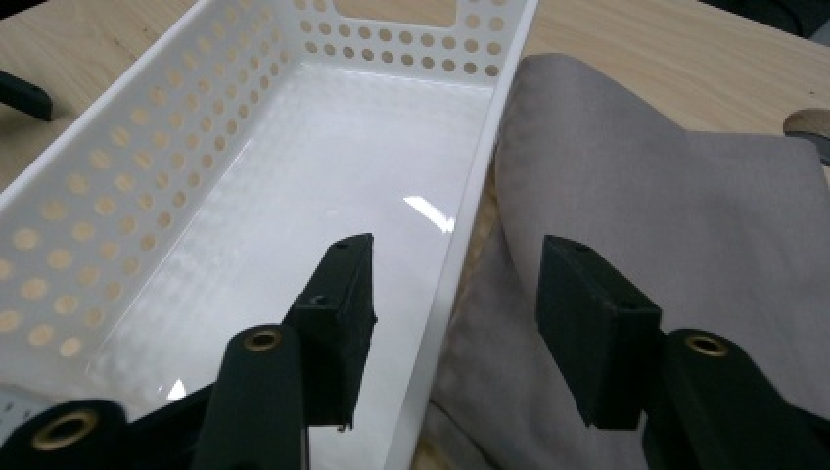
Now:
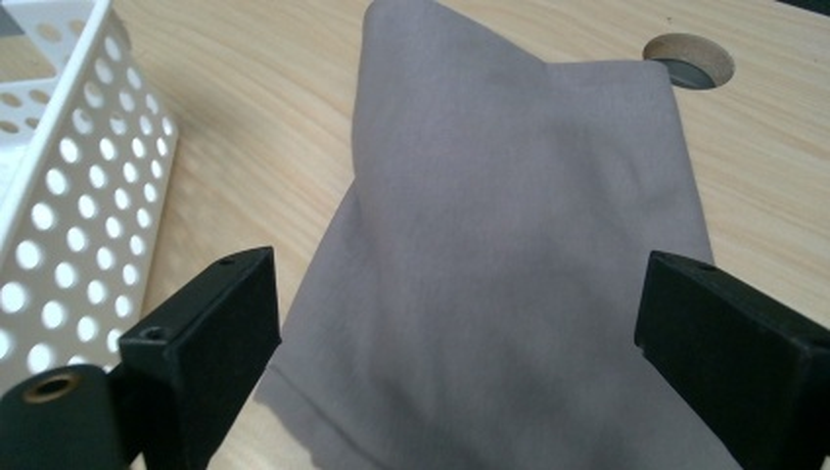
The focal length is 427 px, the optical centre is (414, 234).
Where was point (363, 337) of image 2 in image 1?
[522, 388]
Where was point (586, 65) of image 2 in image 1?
[727, 136]
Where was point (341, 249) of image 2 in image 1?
[491, 295]
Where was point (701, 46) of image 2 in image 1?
out of view
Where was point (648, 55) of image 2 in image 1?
[785, 128]
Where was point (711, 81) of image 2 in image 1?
out of view
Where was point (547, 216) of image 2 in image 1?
[709, 293]
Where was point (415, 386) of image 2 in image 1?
[589, 448]
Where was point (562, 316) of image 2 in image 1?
hidden
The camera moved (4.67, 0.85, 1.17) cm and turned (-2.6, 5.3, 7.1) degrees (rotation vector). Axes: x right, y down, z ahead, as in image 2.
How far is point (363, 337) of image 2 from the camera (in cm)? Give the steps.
Match in image 1: (522, 388)
Lens distortion: small
Without the rotation = (522, 388) rotated by (2.6, -5.3, -7.1) degrees = (496, 352)
Disparity in x = 496 - 363 = 133 px
Pixels from centre = 496 - 414 = 82 px
Depth = (focal length × move right - pixels from centre × move ahead) / disparity = (427 × 4.67 - 82 × 1.17) / 133 = (1994.09 - 95.94) / 133 = 1898.15 / 133 = 14.3 cm
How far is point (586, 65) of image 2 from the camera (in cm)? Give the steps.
Match in image 1: (727, 136)
Lens distortion: small
Without the rotation = (727, 136) rotated by (2.6, -5.3, -7.1) degrees = (659, 88)
Disparity in x = 659 - 586 = 73 px
Pixels from centre = 659 - 414 = 245 px
Depth = (focal length × move right - pixels from centre × move ahead) / disparity = (427 × 4.67 - 245 × 1.17) / 73 = (1994.09 - 286.65) / 73 = 1707.44 / 73 = 23.4 cm
